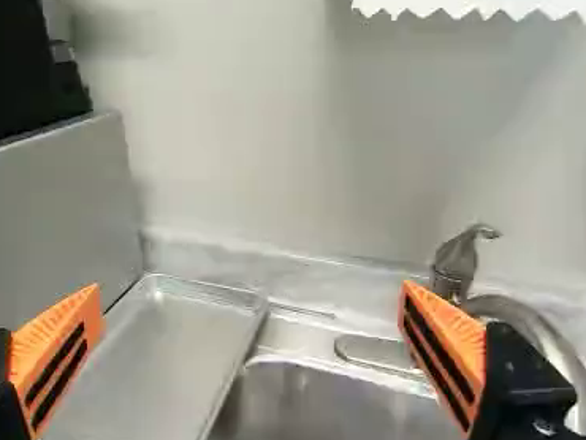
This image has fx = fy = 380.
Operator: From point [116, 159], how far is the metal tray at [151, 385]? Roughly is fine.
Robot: 32 centimetres
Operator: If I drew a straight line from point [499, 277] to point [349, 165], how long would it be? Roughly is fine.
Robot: 28 centimetres
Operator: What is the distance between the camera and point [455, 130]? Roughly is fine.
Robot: 52 centimetres
